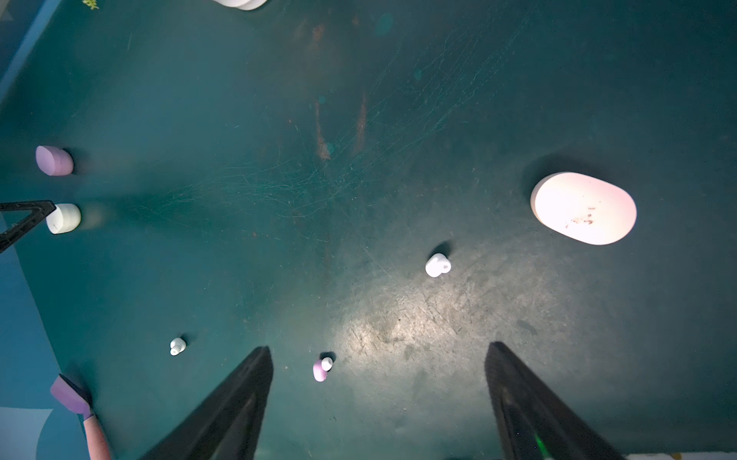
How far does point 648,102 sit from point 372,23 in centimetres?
21.8

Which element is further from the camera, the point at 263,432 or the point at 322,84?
the point at 263,432

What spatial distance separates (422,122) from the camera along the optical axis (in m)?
0.231

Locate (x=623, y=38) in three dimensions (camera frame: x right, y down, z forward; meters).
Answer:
(0.174, -0.110, 0.177)

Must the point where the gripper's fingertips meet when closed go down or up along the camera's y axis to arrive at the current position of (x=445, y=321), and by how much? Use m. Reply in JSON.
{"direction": "down", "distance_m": 0.049}

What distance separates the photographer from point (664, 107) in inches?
6.88

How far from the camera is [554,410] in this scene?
6.5 centimetres

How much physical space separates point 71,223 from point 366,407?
56.3 cm

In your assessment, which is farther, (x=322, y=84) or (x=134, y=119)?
(x=134, y=119)

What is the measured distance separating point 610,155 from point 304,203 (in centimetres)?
26.7

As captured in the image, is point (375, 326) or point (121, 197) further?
point (121, 197)

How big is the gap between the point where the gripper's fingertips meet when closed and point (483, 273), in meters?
0.168

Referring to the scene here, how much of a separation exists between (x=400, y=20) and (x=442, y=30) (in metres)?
0.038

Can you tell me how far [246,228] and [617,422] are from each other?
1.296 ft

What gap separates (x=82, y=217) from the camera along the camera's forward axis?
45.0 centimetres

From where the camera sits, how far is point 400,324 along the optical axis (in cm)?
26.3

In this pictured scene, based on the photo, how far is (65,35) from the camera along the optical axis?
402 mm

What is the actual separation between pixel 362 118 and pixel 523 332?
231mm

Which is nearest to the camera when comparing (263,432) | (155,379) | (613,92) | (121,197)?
(613,92)

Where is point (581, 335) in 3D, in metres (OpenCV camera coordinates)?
(0.170, 0.096, 0.209)

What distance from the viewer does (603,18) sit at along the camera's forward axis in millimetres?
180

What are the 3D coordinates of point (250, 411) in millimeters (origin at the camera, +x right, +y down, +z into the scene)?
(-39, 61, 84)

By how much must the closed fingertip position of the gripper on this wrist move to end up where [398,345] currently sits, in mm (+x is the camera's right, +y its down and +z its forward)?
(29, 81, 173)

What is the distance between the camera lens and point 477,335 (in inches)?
9.36

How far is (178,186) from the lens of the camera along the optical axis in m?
0.354

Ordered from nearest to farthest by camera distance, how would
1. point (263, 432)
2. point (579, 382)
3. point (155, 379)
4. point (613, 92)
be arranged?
point (613, 92) < point (579, 382) < point (263, 432) < point (155, 379)

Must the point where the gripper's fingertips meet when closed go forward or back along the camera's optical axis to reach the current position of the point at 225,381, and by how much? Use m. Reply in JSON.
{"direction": "back", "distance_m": 0.020}
